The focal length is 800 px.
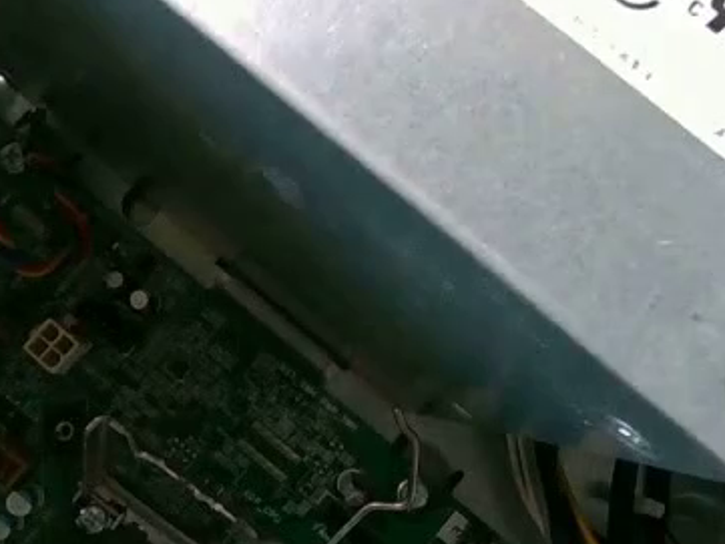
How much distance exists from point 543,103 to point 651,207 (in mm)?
12

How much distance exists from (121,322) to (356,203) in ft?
0.436

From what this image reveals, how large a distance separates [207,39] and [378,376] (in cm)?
12.9

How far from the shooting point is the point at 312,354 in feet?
0.663

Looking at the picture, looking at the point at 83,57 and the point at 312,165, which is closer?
the point at 312,165

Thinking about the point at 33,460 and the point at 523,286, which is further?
the point at 33,460

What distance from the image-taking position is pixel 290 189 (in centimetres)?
8.8

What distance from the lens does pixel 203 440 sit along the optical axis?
192 mm

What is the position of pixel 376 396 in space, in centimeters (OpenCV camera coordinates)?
(0.3, 3.2, 20.6)

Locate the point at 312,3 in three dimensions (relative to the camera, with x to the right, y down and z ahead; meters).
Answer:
(-0.004, -0.021, 0.063)

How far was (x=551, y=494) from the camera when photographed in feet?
0.626

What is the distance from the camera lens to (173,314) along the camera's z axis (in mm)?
195

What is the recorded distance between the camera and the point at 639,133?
2.56 inches

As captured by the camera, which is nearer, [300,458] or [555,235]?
[555,235]

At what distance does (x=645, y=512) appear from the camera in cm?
19.9

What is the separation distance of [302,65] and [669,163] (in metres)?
0.030

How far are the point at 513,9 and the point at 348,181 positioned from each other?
0.062 feet

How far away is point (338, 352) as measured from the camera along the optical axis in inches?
7.80

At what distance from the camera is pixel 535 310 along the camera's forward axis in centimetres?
6.3

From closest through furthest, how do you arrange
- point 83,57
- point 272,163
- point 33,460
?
1. point 272,163
2. point 83,57
3. point 33,460

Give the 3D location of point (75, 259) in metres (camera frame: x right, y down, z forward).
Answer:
(-0.072, -0.003, 0.192)

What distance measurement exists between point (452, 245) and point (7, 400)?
0.158 m

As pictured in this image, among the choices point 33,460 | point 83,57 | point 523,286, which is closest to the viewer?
point 523,286
